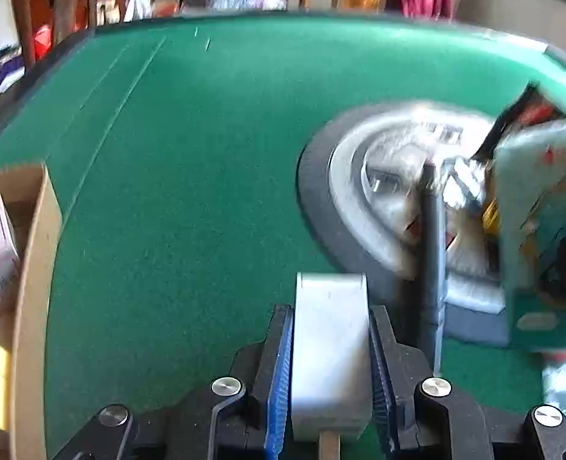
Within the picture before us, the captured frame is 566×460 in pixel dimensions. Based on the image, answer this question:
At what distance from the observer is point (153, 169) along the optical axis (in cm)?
23.6

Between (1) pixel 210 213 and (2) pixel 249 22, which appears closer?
(1) pixel 210 213

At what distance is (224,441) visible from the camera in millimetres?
68

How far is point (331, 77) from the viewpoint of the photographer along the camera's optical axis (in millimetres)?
341

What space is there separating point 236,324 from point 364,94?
0.246 m

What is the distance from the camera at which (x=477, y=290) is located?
171 millimetres

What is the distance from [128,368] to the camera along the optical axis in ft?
0.469

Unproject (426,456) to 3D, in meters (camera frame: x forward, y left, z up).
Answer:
(0.064, -0.029, -0.048)

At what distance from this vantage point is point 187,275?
0.178 meters

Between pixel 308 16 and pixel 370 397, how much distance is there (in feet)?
1.801

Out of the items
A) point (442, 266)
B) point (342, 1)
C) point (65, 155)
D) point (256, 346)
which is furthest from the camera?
point (342, 1)

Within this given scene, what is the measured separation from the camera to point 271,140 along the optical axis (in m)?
0.260

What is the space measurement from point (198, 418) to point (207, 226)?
5.46 inches

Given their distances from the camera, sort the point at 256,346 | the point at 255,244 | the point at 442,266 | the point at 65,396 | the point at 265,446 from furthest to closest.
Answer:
the point at 255,244 > the point at 442,266 > the point at 65,396 > the point at 256,346 > the point at 265,446

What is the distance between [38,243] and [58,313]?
3.5cm

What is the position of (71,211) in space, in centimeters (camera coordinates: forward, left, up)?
(20.8, 13.3, 1.1)

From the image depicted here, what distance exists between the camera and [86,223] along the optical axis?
20.1cm

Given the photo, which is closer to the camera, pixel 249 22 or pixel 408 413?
pixel 408 413

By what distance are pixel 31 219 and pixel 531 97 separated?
32.1cm

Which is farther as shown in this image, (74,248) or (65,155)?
(65,155)

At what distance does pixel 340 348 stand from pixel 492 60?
520 millimetres

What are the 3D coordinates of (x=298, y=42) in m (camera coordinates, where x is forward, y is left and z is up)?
(0.416, -0.014, 0.229)

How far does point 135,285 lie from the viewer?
0.568ft
